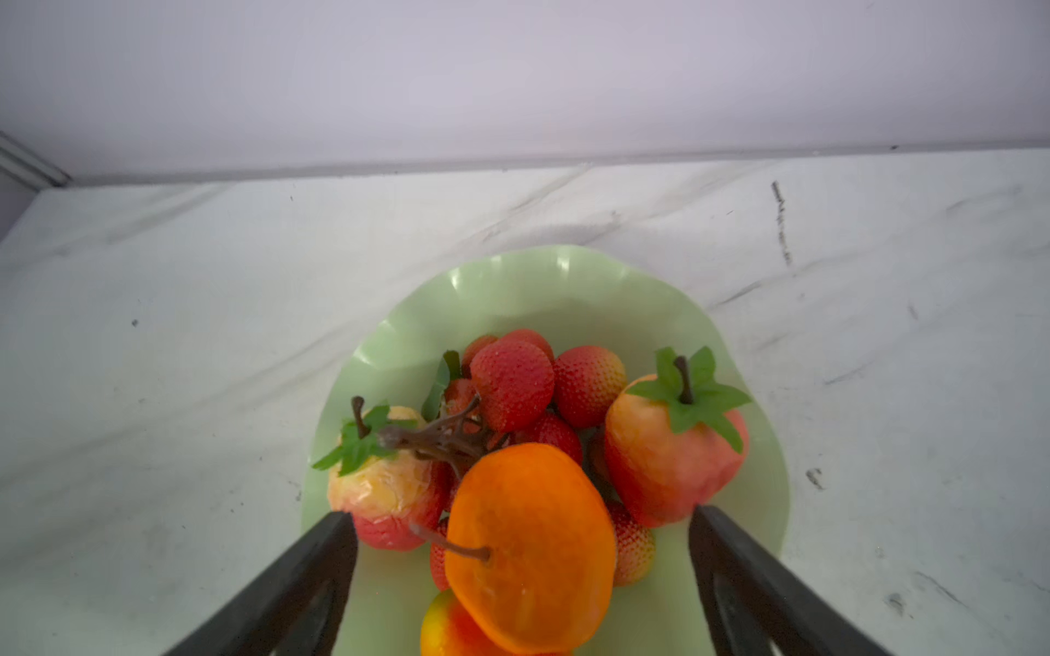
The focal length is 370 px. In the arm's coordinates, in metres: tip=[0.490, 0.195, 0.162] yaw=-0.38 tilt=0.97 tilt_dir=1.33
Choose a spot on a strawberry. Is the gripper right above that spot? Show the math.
Strawberry: at (588, 367)
Spot straight below the gripper: (531, 527)
Offset right in the image ~ 0.022 m
Offset up in the image ~ 0.064 m
Image right, in the arm's axes = (cos(yaw), sin(yaw)) = (cos(-0.38), sin(-0.38)) = (0.929, -0.371)
Image up, in the arm's axes = (-sin(yaw), cos(yaw)) = (0.371, 0.929)
Move = offset right * image right + offset up * image up = 0.022 * (0.929, -0.371) + 0.064 * (0.371, 0.929) = (0.044, 0.051) m
Target = tip + move = (0.490, 0.195) + (0.044, 0.051) = (0.534, 0.246) m
Distance to move = sqrt(0.044**2 + 0.051**2) = 0.067 m
Lined up (within 0.02 m)? 0.067 >= 0.02, so no
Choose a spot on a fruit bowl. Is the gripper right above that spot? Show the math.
Fruit bowl: at (566, 292)
Spot straight below the gripper: (531, 527)
Offset right in the image ~ 0.013 m
Offset up in the image ~ 0.117 m
Image right, in the arm's axes = (cos(yaw), sin(yaw)) = (cos(-0.38), sin(-0.38)) = (0.929, -0.371)
Image up, in the arm's axes = (-sin(yaw), cos(yaw)) = (0.371, 0.929)
Move = offset right * image right + offset up * image up = 0.013 * (0.929, -0.371) + 0.117 * (0.371, 0.929) = (0.055, 0.104) m
Target = tip + move = (0.490, 0.195) + (0.055, 0.104) = (0.545, 0.299) m
Distance to move = sqrt(0.055**2 + 0.104**2) = 0.118 m
Lined up (within 0.02 m)? 0.118 >= 0.02, so no
